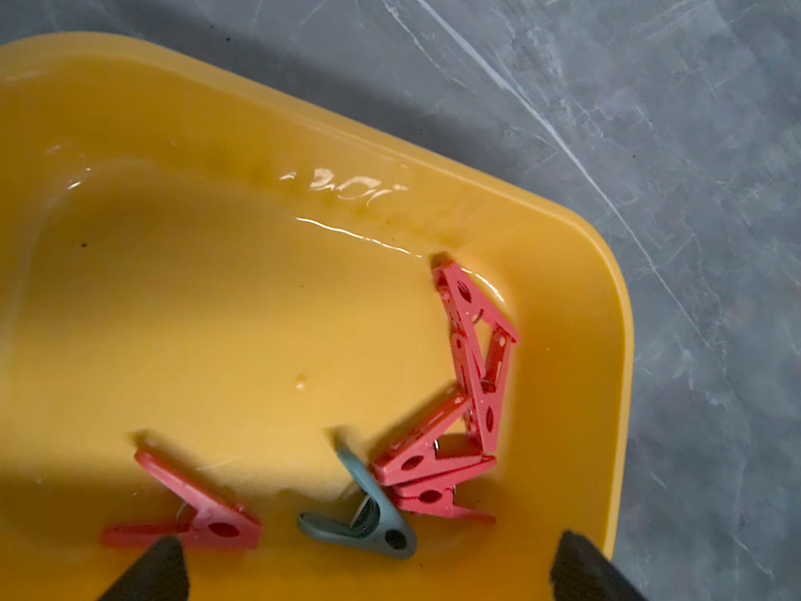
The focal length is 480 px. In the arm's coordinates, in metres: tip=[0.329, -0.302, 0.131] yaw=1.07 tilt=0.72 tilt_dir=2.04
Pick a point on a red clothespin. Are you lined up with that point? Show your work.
Red clothespin: pixel (215, 524)
Spot straight below the gripper: (260, 449)
Gap right in the image ~ -0.017 m
Gap up in the image ~ -0.024 m
Image right, in the arm's axes = (cos(yaw), sin(yaw)) = (cos(1.07), sin(1.07)) = (0.480, 0.877)
Image up, in the arm's axes = (-sin(yaw), cos(yaw)) = (-0.877, 0.480)
Move = gap right * image right + gap up * image up = -0.017 * (0.480, 0.877) + (-0.024) * (-0.877, 0.480) = (0.013, -0.026) m
Target = tip + move = (0.329, -0.302) + (0.013, -0.026) = (0.342, -0.328) m
Length of the move = sqrt(0.013**2 + (-0.026)**2) = 0.029 m
Lined up (within 0.02 m)? 0.029 >= 0.02, so no
